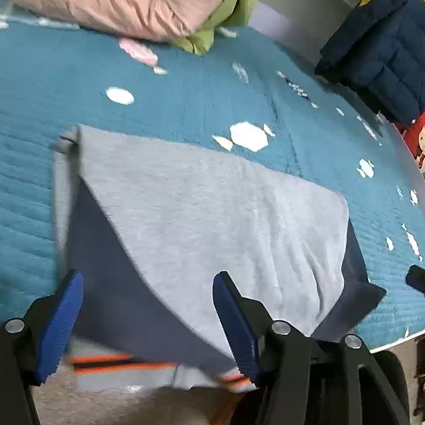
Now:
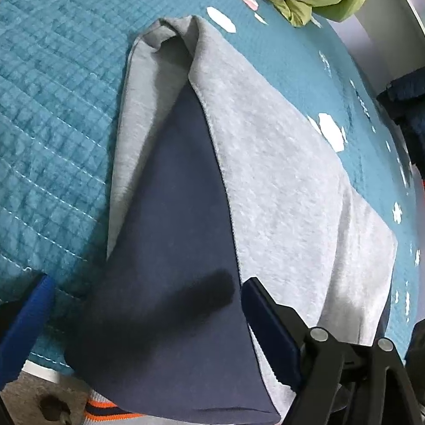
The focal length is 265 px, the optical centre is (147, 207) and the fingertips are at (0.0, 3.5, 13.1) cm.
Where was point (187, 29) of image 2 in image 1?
[76, 137]
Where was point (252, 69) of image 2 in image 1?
[129, 138]
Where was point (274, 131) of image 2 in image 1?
[145, 175]
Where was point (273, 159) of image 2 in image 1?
[149, 193]
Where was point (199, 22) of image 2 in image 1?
[80, 129]
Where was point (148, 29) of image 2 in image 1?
[59, 142]
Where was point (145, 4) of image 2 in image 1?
[59, 117]
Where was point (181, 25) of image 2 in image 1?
[71, 136]
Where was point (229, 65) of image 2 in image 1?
[103, 147]
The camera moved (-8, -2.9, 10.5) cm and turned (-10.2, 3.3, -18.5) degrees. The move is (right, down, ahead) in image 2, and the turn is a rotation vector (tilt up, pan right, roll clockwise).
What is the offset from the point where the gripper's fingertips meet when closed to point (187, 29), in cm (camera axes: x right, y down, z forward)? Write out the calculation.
In image 1: (76, 137)
Lens distortion: too large to triangulate
Depth: about 14.3 cm
Right of the camera: about 2.6 cm
Down from the camera: about -11.6 cm
From the fingertips = (right, down, depth) - fingertips = (2.6, -11.6, 14.3) - (0.0, 3.5, 13.1) = (2.6, -15.1, 1.2) cm
Between the fingers? no
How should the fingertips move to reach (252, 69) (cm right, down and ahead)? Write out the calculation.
In image 1: (129, 138)
Lens distortion: too large to triangulate
Depth: about 16.0 cm
Right of the camera: about 7.6 cm
Down from the camera: about -10.0 cm
From the fingertips = (right, down, depth) - fingertips = (7.6, -10.0, 16.0) - (0.0, 3.5, 13.1) = (7.6, -13.5, 2.9) cm
Between the fingers? no
